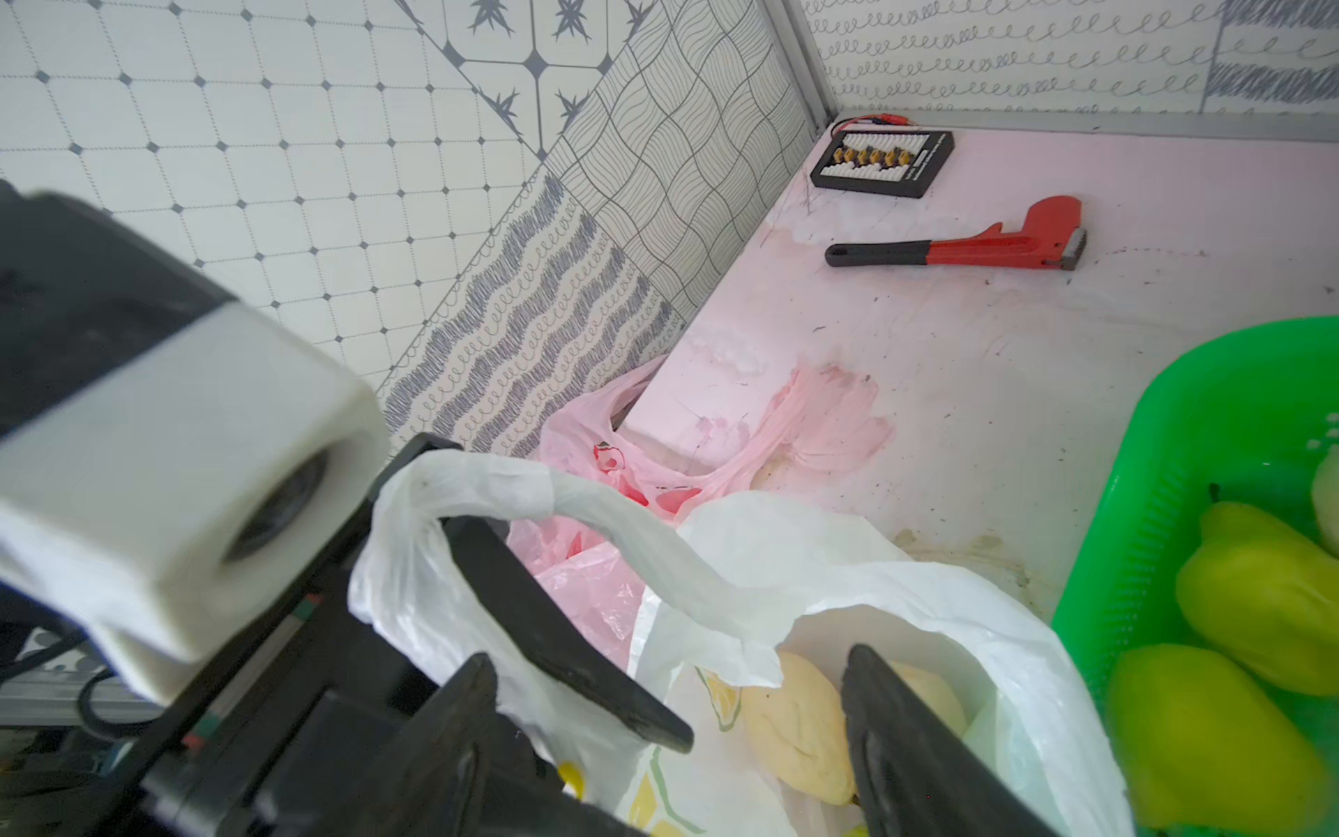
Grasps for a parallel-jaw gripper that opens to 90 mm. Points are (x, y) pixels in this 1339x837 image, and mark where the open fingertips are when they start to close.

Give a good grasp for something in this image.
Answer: [[940, 279], [963, 234]]

